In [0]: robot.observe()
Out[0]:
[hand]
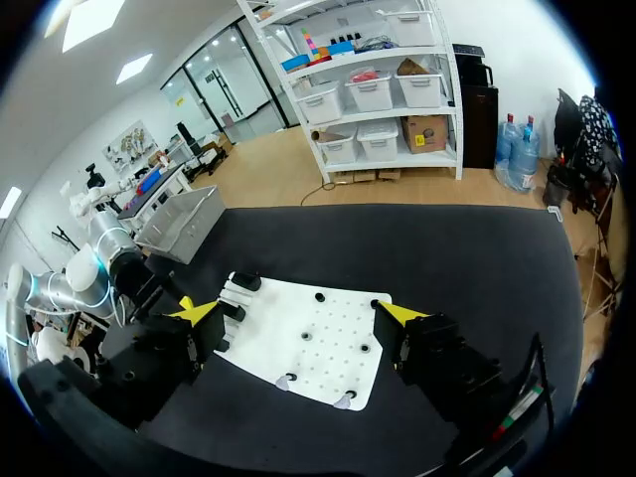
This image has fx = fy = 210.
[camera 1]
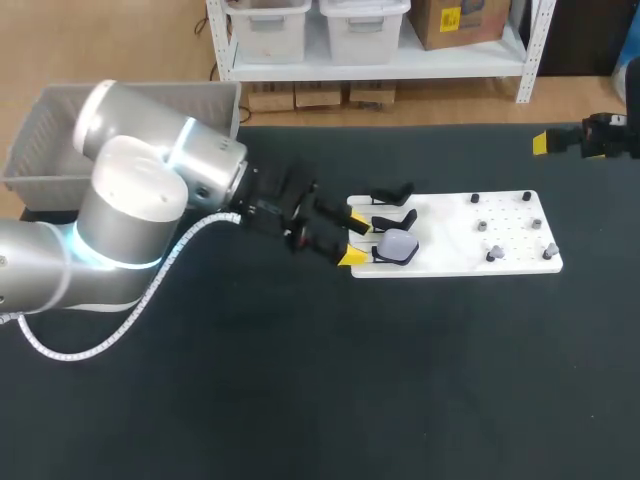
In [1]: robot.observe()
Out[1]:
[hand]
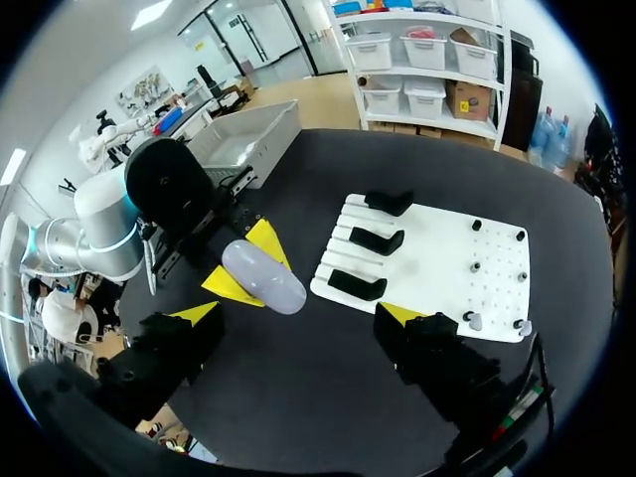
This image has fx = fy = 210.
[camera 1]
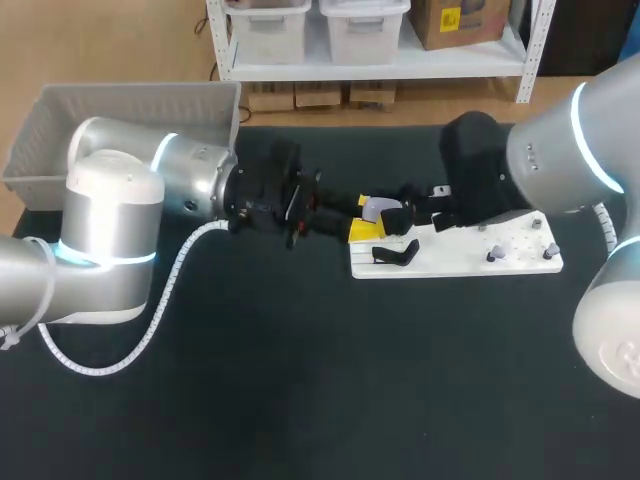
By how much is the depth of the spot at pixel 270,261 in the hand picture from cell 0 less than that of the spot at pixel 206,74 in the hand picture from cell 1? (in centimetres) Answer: 214.4
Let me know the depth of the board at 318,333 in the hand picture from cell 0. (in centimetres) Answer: 25.8
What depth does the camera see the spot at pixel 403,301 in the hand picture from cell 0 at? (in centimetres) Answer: 24.5
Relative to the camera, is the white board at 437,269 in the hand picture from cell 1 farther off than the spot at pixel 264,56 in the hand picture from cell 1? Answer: No.
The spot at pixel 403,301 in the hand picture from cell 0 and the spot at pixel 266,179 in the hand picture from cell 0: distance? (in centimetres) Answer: 227.6
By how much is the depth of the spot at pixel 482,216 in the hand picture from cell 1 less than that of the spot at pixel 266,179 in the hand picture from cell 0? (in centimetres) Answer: 211.4
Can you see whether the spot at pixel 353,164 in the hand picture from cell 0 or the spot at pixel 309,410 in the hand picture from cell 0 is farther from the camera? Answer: spot at pixel 353,164 in the hand picture from cell 0
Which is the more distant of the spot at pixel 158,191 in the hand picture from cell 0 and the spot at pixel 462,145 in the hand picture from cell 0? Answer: spot at pixel 158,191 in the hand picture from cell 0
